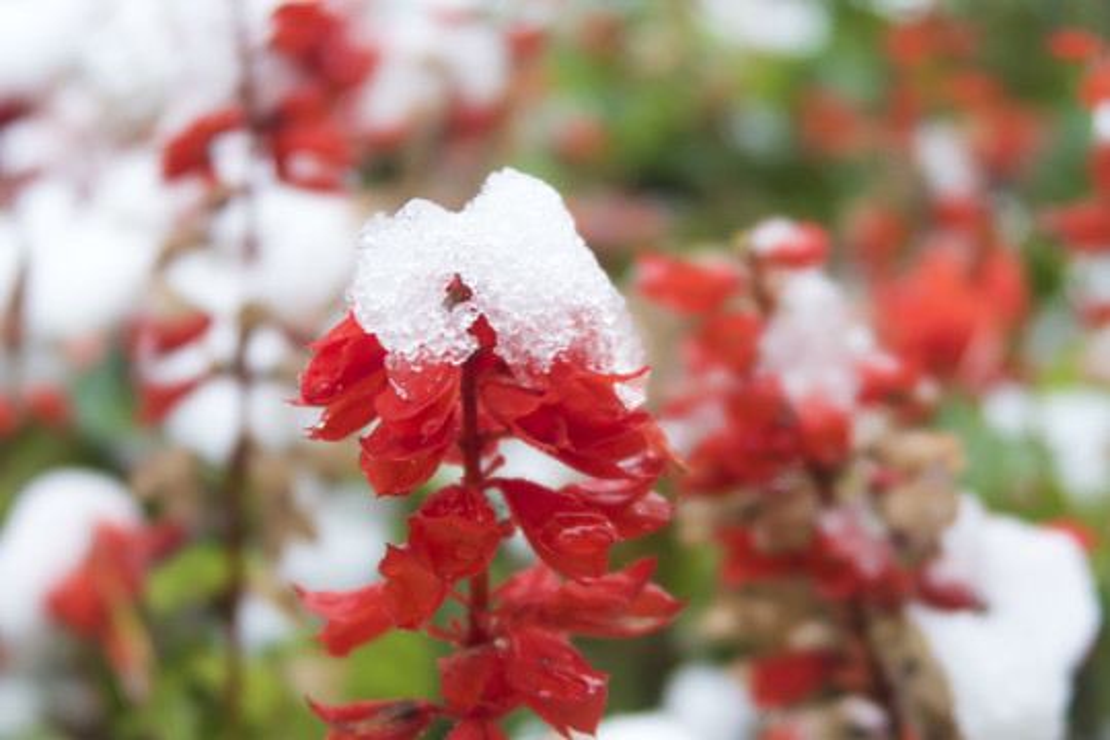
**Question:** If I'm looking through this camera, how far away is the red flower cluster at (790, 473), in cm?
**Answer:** 31.3 cm

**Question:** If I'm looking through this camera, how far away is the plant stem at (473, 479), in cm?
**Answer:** 22.9 cm

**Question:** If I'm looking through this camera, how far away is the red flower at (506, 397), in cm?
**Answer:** 22.1 cm

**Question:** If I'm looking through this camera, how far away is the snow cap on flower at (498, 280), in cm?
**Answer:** 22.2 cm

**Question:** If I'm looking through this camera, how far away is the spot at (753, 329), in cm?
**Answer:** 30.5 cm

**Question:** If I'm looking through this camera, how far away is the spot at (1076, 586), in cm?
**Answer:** 31.5 cm

